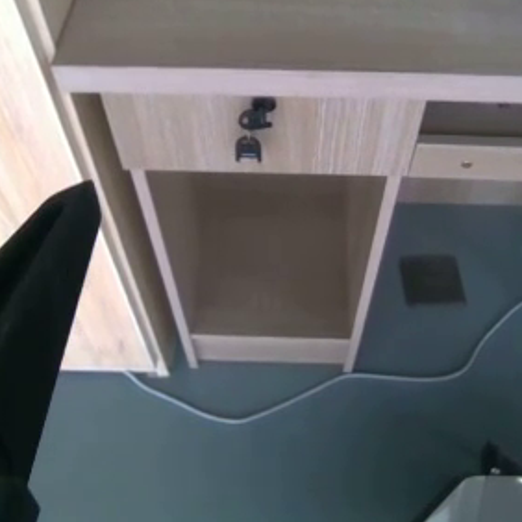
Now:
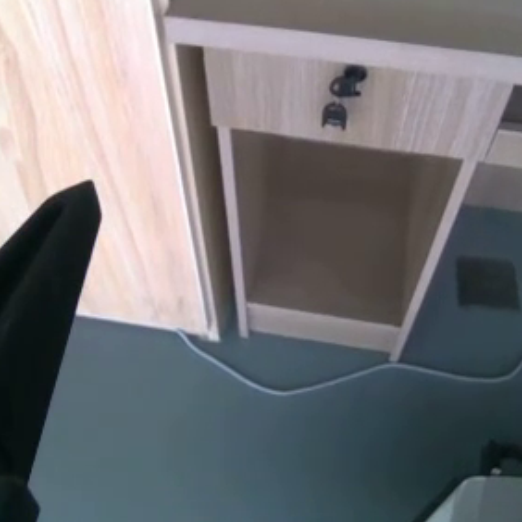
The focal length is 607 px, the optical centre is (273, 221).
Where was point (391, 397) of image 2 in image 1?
[348, 409]
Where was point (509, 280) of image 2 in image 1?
[453, 274]
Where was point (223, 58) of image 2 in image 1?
[123, 102]
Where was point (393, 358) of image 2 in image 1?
[347, 369]
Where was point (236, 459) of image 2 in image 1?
[197, 498]
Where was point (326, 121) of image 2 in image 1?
[240, 154]
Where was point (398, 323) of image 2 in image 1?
[348, 334]
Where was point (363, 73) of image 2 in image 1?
[272, 103]
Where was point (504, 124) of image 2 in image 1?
[422, 138]
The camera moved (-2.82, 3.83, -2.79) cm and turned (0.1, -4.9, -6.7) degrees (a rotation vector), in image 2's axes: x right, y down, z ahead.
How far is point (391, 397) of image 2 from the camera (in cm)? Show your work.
Match in image 1: (348, 409)
Lens distortion: small
Without the rotation = (348, 409) rotated by (-0.1, 4.9, 6.7) degrees = (378, 423)
Disparity in y = 423 - 397 = 26 px
Pixels from centre = 423 - 221 = 202 px
Depth = (focal length * move down - pixels from centre * move ahead) / disparity = (607 * 3.83 - 202 * (-2.79)) / 26 = (2324.81 - (-563.58)) / 26 = 2888.39 / 26 = 111.1 cm
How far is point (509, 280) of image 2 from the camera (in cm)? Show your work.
Match in image 1: (453, 274)
Lens distortion: small
Without the rotation = (453, 274) rotated by (-0.1, 4.9, 6.7) degrees = (503, 301)
Disparity in y = 301 - 280 = 21 px
Pixels from centre = 301 - 221 = 80 px
Depth = (focal length * move down - pixels from centre * move ahead) / disparity = (607 * 3.83 - 80 * (-2.79)) / 21 = (2324.81 - (-223.2)) / 21 = 2548.01 / 21 = 121.3 cm
